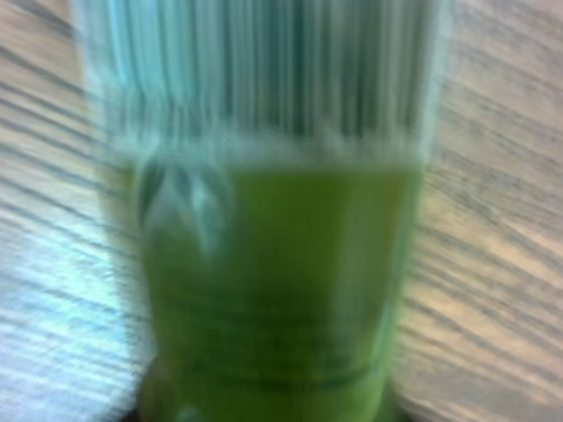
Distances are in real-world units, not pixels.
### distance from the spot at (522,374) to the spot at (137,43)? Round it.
16 cm.

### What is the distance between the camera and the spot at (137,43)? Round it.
9 cm.

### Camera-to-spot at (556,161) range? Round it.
11 cm.

